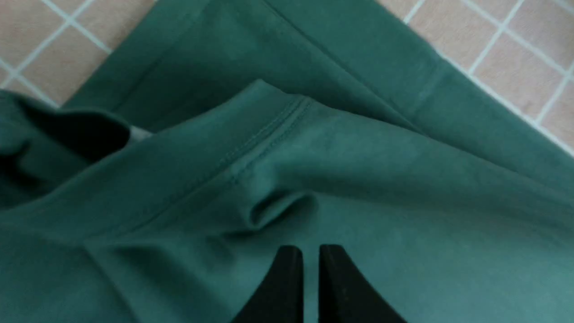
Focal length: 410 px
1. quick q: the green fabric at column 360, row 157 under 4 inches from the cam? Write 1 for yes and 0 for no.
0
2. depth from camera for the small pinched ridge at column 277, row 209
About 7.8 inches
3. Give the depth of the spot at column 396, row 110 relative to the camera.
About 9.0 inches
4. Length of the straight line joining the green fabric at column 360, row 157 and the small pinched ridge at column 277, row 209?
About 1.9 inches
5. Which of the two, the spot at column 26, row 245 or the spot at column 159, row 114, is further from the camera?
The spot at column 159, row 114
